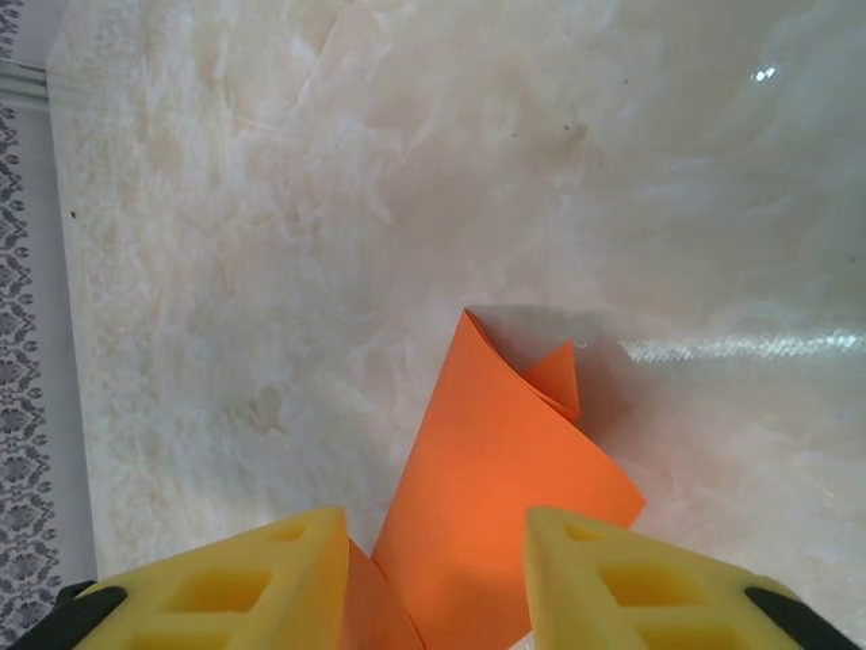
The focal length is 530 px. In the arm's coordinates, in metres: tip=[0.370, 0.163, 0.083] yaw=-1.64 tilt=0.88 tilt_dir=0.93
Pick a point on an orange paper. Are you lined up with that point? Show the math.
Orange paper: pixel (497, 450)
Spot straight below the gripper: (612, 461)
Gap right in the picture: about -0.045 m
Gap up in the picture: about -0.005 m, after correcting for the viewing angle (in raw pixels, the point is above the landing spot)
Picture right, in the arm's axes = (cos(yaw), sin(yaw)) = (cos(-1.64), sin(-1.64)) = (-0.069, -0.998)
Picture up, in the arm's axes = (-sin(yaw), cos(yaw)) = (0.998, -0.069)
Move = gap right * picture right + gap up * picture up = -0.045 * (-0.069, -0.998) + (-0.005) * (0.998, -0.069) = (-0.002, 0.045) m
Goal = tip + move = (0.370, 0.163) + (-0.002, 0.045) = (0.368, 0.208) m
Length of the move = sqrt((-0.002)^2 + 0.045^2) = 0.045 m
Lined up (within 0.02 m)? 0.045 >= 0.02, so no
